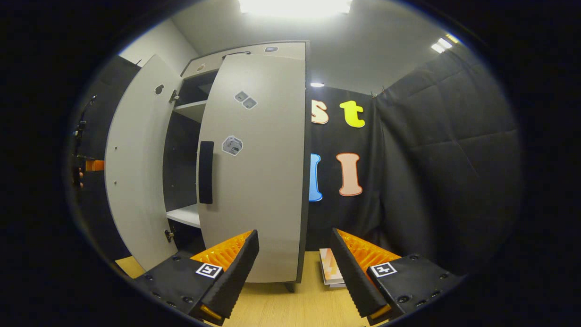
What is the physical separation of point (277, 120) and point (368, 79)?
133.9cm

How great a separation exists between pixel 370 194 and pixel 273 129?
915 millimetres

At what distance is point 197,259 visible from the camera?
0.07 m

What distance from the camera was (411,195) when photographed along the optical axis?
644 millimetres

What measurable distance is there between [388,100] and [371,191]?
80.8 centimetres

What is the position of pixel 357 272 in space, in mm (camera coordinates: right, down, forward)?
(43, 79, 64)

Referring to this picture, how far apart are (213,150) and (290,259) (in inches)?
15.55

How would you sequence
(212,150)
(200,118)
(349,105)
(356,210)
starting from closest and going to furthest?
(212,150) < (200,118) < (356,210) < (349,105)

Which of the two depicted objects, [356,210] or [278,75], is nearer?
[278,75]

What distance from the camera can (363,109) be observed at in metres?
1.06

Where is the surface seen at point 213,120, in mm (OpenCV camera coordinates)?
(-202, -131, 342)

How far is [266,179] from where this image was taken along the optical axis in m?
0.35

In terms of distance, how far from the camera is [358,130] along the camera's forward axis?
3.331ft

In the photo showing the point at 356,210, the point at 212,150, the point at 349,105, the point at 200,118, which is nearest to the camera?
the point at 212,150

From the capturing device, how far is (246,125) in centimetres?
34.9

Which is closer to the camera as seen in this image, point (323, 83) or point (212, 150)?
point (212, 150)

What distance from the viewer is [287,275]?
0.34 metres

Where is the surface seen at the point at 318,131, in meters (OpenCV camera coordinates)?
(0.187, -0.246, 0.978)

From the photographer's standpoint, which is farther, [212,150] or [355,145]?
[355,145]

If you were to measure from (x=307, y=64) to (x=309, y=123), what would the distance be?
0.24 meters

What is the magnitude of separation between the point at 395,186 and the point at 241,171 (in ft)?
3.06

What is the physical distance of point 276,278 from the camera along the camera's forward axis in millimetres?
333

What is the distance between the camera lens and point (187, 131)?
0.57 m
